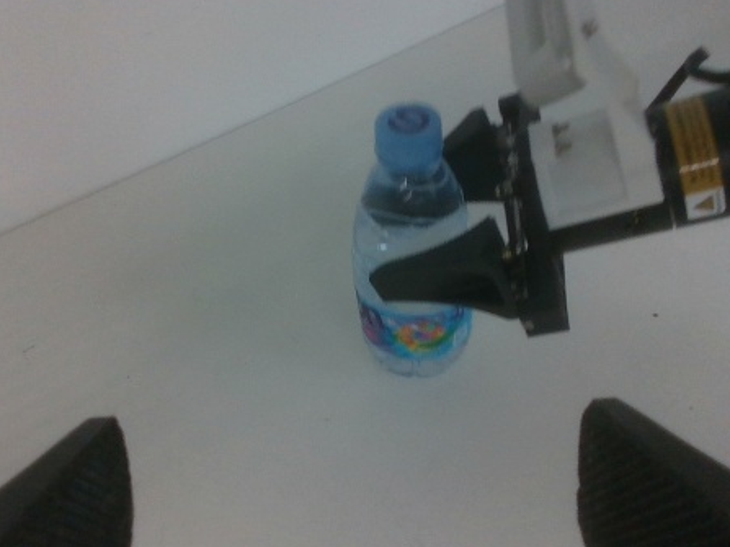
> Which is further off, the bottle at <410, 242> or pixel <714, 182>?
the bottle at <410, 242>
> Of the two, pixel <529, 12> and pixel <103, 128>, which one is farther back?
pixel <103, 128>
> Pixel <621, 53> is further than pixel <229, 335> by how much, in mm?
185mm
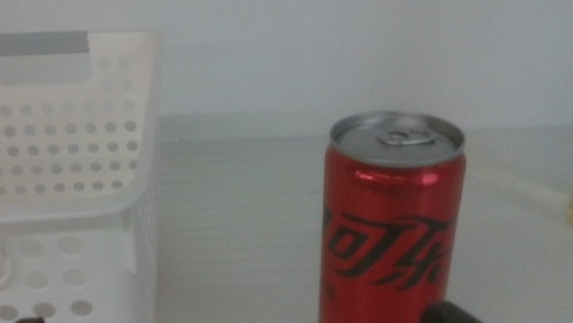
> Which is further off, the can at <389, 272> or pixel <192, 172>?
pixel <192, 172>
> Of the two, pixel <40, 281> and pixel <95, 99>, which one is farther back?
pixel <95, 99>
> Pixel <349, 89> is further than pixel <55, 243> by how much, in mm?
413mm
